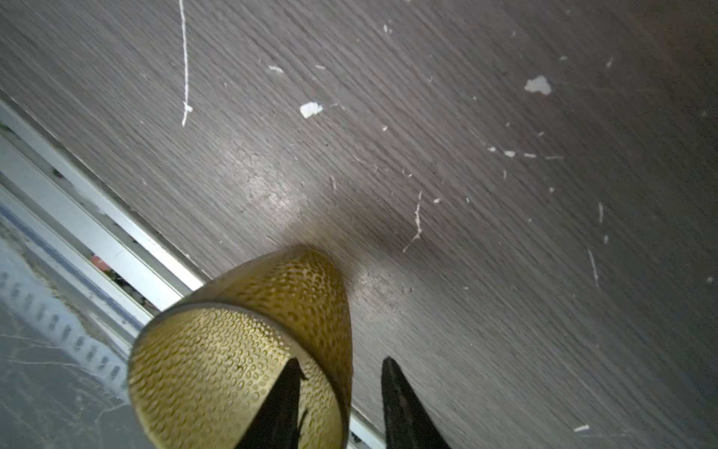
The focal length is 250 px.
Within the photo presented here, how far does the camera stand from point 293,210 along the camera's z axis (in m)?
0.143

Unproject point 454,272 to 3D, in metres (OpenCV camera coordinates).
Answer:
(0.062, 0.024, 0.138)

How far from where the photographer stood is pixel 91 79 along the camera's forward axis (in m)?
0.142

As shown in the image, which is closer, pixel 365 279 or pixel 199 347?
pixel 199 347

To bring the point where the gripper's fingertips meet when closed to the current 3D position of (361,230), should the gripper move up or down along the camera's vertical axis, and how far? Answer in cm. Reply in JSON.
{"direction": "up", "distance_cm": 4.8}

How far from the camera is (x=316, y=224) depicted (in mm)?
143

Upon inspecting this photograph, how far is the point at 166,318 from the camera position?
7.4 centimetres

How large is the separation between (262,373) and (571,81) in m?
0.193

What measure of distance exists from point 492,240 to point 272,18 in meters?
0.152

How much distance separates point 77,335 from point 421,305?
247 millimetres

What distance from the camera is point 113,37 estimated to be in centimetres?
13.4

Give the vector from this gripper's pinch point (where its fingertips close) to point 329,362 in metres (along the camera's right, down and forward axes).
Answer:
(-0.003, -0.011, -0.016)

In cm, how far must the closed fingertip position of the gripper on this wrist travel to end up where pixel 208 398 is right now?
5.9

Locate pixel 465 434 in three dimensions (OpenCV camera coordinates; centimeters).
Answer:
(8.0, 12.6, 16.3)

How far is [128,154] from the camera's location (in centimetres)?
15.0

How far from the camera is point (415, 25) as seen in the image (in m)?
0.114

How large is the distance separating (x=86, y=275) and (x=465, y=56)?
261mm

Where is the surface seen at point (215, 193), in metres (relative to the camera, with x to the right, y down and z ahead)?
(-0.075, -0.018, 0.148)

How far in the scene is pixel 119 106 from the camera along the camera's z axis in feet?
0.470

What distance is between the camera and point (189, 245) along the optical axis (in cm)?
15.9

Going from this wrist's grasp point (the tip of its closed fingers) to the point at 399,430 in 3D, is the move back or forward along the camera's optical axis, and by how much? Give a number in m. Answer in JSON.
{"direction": "back", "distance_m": 0.020}

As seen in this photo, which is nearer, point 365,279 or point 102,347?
point 365,279

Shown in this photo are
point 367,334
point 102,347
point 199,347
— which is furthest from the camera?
point 102,347

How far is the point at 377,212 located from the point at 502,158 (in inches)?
2.58

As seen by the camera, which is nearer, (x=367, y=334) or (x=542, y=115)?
(x=542, y=115)

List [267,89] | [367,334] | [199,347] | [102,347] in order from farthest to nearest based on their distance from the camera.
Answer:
[102,347] > [367,334] > [267,89] > [199,347]

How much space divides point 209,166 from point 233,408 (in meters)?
0.116
